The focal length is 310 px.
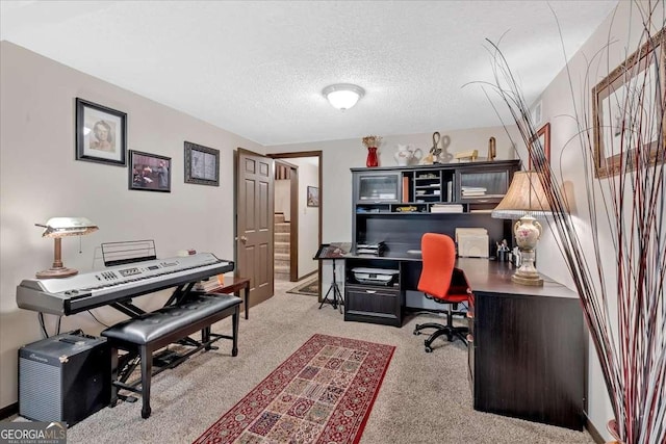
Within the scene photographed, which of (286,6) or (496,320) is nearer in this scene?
(286,6)

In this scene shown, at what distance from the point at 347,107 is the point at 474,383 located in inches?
91.4

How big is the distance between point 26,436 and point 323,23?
2851 mm

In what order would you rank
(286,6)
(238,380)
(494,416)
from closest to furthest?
(286,6), (494,416), (238,380)

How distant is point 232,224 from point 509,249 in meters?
3.38

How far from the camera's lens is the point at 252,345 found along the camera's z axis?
297 centimetres

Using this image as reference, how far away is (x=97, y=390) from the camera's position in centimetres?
200

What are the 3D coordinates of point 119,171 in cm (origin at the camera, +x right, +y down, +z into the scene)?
(-182, -43, 264)

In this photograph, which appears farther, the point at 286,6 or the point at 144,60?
the point at 144,60

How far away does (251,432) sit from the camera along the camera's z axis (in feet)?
5.96

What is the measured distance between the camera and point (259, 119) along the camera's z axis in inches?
137

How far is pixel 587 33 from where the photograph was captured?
185 centimetres

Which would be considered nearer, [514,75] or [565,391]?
[565,391]

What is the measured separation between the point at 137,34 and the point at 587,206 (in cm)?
291

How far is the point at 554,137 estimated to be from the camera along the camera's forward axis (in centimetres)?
243

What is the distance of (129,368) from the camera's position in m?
2.22

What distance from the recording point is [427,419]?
6.34ft

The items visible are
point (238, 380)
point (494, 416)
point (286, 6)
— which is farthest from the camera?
point (238, 380)

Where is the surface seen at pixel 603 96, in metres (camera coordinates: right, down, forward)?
(1.44, -0.67, 1.66)

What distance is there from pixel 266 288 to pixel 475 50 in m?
3.77

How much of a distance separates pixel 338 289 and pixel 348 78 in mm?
2810

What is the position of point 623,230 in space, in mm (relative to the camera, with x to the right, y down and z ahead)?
(1275, 36, 1360)

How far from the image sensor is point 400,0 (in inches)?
62.0
